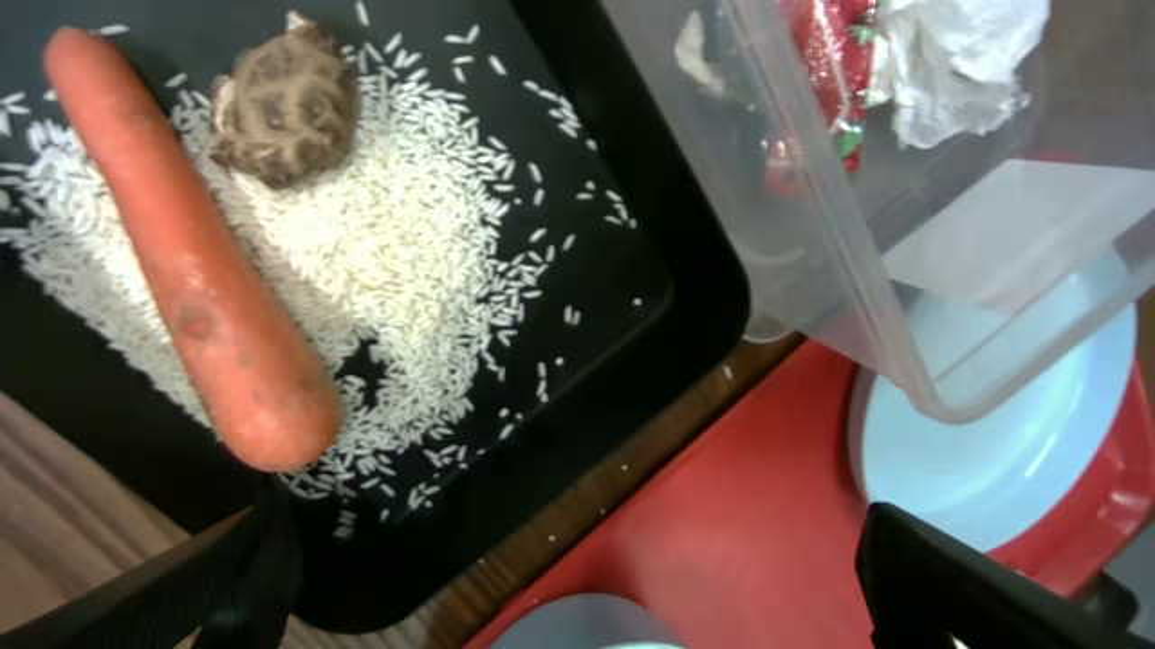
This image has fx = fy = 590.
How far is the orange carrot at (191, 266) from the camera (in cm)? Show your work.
Physical size ≈ 13.3 cm
Edge pixels: (53, 37), (309, 462)
Size in the image = √((309 - 53)² + (462 - 37)²) = 496 px
Depth = focal length × physical size / size in the image = 590 × 13.3 / 496 = 15.8 cm
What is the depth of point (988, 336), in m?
0.18
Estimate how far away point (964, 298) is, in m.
0.19
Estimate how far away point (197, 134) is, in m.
0.17
